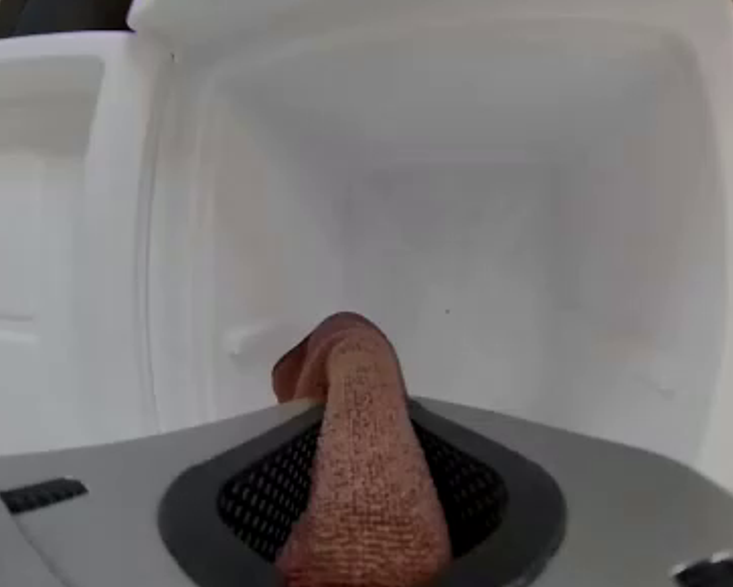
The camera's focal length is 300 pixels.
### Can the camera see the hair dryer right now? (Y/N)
N

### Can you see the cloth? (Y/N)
Y

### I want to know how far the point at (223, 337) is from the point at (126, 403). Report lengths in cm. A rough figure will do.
6

